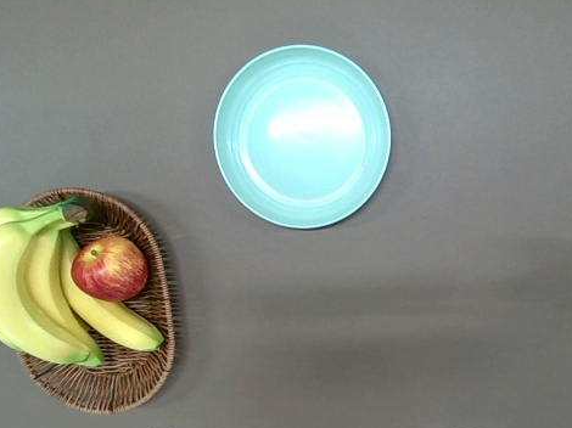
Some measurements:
Would turning the camera right swing it away from or toward the red-yellow apple?
=> away from
If you could just squeeze the red-yellow apple through an opening, would the pale mint plate at pixel 302,125 make it through that same opening?
=> no
